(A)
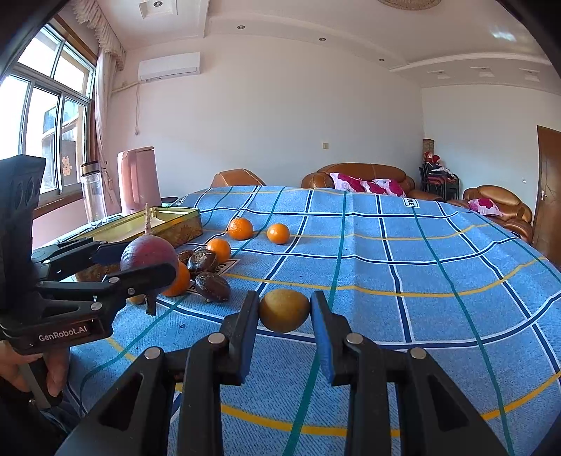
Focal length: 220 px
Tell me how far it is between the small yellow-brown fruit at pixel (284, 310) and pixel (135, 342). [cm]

15.4

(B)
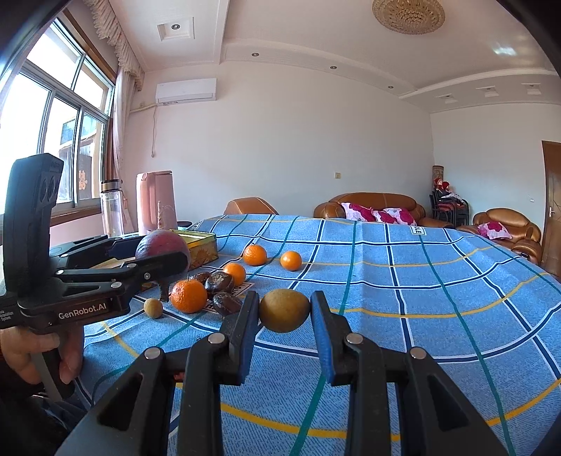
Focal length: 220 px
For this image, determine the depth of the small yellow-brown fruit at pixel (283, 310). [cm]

10.4

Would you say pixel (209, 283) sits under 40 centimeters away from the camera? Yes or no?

yes

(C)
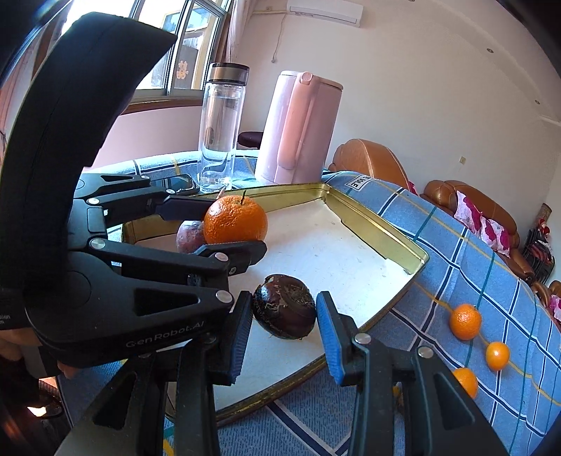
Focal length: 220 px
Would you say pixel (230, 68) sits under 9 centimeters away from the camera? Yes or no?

no

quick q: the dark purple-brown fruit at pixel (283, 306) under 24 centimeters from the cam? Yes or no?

yes

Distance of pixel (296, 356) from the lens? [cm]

14.1

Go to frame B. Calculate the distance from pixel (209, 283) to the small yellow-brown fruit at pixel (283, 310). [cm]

19.8

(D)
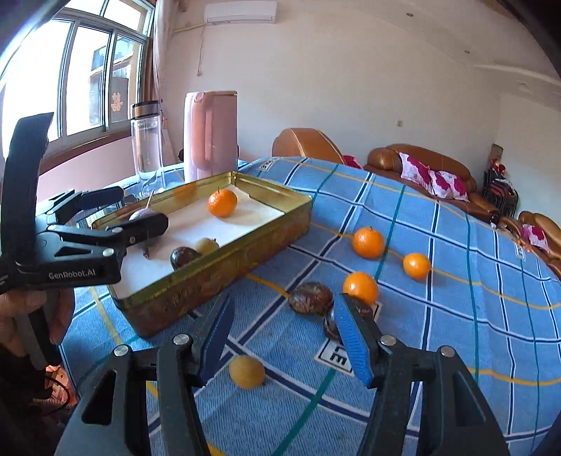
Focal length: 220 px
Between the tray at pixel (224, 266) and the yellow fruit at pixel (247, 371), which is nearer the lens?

yellow fruit

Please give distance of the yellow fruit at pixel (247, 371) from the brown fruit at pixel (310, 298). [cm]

8.4

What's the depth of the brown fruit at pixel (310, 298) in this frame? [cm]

18.4

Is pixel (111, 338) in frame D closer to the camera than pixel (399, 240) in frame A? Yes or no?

yes

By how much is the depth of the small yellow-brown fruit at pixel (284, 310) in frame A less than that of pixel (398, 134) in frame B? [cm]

303.7

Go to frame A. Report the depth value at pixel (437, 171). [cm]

292.4

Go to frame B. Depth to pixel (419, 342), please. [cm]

16.4

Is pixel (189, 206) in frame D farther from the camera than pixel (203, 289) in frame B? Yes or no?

yes

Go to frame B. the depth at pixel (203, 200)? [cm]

254.1

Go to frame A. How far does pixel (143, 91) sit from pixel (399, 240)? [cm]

299.7

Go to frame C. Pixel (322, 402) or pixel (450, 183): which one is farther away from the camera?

pixel (450, 183)

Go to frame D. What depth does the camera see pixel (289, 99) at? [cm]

206.6

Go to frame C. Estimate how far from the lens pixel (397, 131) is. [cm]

194.2

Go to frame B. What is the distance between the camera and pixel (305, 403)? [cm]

11.9

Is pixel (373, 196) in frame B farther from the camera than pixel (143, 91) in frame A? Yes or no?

yes

